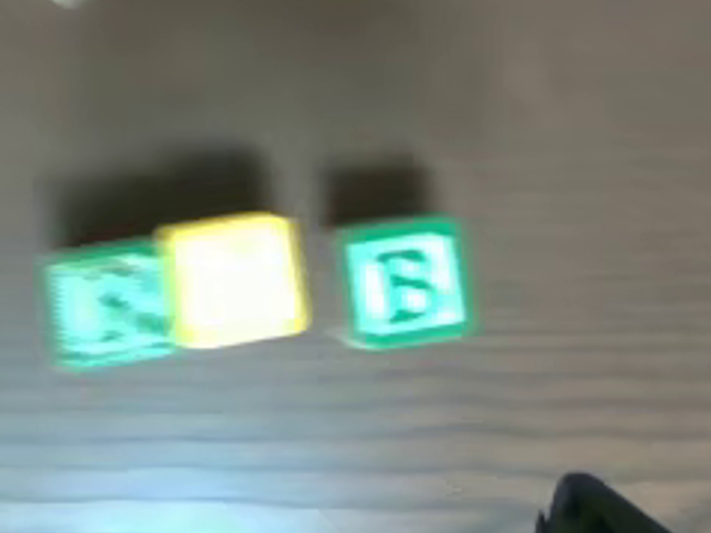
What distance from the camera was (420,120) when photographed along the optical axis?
0.278m

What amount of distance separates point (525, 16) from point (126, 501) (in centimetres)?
17.8

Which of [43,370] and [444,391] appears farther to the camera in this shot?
[444,391]

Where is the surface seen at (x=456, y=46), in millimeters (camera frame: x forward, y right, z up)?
(280, 28, 63)

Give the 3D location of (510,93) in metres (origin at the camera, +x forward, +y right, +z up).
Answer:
(0.284, 0.044, 0.050)

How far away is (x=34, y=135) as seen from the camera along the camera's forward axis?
0.254 metres

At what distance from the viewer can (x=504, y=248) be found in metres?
0.286

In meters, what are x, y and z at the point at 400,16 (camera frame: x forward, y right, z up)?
(0.275, 0.012, 0.071)

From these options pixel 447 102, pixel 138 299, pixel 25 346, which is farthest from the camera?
pixel 447 102

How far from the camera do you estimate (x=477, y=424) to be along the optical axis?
0.940ft

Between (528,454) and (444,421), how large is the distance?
27 millimetres

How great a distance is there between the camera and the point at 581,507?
9.2 centimetres

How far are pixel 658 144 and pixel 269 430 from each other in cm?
14.1

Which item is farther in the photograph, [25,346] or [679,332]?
[679,332]

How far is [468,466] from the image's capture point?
0.286m

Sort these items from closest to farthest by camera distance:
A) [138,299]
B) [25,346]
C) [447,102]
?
[138,299]
[25,346]
[447,102]

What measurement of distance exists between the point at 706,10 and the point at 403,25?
9.3 cm

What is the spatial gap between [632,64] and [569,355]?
0.286 feet

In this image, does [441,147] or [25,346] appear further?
[441,147]

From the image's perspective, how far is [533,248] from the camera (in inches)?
11.34

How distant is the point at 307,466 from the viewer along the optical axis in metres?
0.276

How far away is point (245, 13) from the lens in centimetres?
26.5

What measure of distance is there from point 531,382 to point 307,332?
6.7 cm
